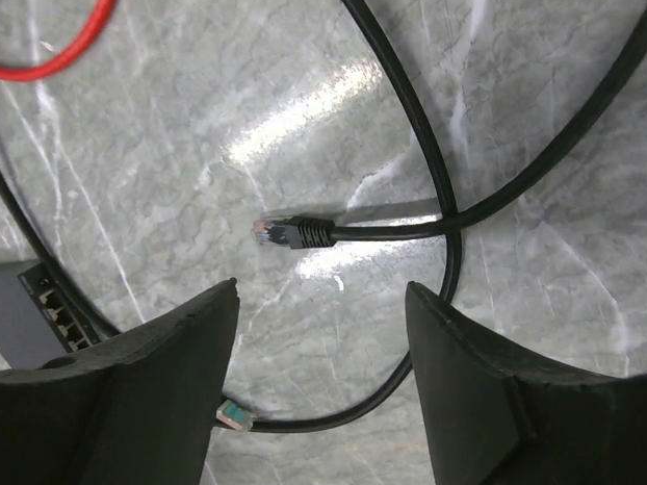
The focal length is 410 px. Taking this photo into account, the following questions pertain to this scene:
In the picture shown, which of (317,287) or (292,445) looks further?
(292,445)

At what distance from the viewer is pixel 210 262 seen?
23.1cm

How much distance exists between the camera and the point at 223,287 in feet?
0.448

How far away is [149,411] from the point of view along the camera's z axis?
3.21 inches

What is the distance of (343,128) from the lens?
164 millimetres

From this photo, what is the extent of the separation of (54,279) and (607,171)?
0.334m

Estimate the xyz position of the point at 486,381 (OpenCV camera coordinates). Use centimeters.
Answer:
(2.8, 2.4, 7.0)

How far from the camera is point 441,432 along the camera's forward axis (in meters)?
0.100

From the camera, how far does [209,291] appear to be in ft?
0.430

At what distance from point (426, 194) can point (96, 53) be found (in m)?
0.169

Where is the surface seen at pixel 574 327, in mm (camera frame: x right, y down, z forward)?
(103, 35, 163)

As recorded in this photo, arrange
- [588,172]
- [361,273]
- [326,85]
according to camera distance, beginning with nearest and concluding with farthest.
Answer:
[588,172] < [326,85] < [361,273]

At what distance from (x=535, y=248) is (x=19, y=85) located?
0.896 feet

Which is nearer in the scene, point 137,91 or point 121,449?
point 121,449

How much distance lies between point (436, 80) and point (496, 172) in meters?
0.040

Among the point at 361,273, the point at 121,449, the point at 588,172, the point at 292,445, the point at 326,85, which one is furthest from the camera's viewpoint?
the point at 292,445

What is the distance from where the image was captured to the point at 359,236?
0.579ft

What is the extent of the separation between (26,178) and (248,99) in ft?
0.596

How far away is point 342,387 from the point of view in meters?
0.236

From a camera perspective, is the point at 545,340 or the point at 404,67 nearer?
the point at 404,67

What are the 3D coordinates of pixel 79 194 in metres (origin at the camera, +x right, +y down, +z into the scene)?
(-0.147, -0.029, 0.249)

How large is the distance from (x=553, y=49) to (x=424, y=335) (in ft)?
0.319

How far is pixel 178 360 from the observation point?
9.5 centimetres
